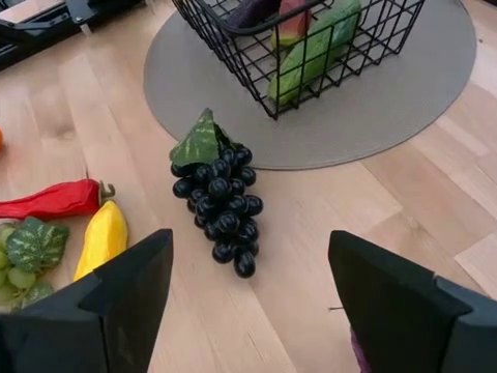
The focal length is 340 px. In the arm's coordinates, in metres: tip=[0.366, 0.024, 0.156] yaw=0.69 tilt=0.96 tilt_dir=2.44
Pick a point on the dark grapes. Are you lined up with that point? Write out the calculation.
Dark grapes: pixel (221, 200)
Spot straight below the gripper: (293, 330)
Error right in the picture ~ -0.041 m
Error up in the picture ~ 0.086 m
Picture right, in the arm's axes = (cos(yaw), sin(yaw)) = (cos(0.69), sin(0.69)) = (0.771, 0.637)
Picture up, in the arm's axes = (-sin(yaw), cos(yaw)) = (-0.637, 0.771)
Move = error right * picture right + error up * picture up = -0.041 * (0.771, 0.637) + 0.086 * (-0.637, 0.771) = (-0.086, 0.040) m
Target = tip + move = (0.366, 0.024) + (-0.086, 0.040) = (0.280, 0.064) m
Length of the move = sqrt((-0.086)**2 + 0.040**2) = 0.095 m
Lined up (within 0.02 m)? 0.095 >= 0.02, so no
